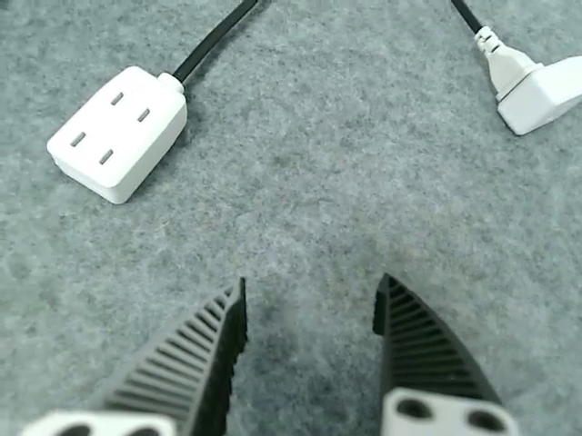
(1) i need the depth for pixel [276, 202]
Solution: In camera coordinates, pixel [276, 202] has a depth of 160mm.
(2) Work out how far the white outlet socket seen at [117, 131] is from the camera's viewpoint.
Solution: The picture puts the white outlet socket seen at [117, 131] at a depth of 139mm.
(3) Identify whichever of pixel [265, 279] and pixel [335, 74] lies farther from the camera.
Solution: As for pixel [265, 279] and pixel [335, 74], the farther away is pixel [335, 74].
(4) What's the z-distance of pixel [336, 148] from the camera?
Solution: From the viewpoint of this photo, pixel [336, 148] is 173mm away.
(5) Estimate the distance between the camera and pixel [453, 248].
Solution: Pixel [453, 248] sits 170mm from the camera.
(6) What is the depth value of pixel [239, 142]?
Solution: The camera is separated from pixel [239, 142] by 165mm.
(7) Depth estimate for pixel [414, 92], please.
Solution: The depth at pixel [414, 92] is 190mm.
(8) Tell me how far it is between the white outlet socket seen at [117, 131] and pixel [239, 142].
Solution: The segment joining the white outlet socket seen at [117, 131] and pixel [239, 142] has a length of 46mm.
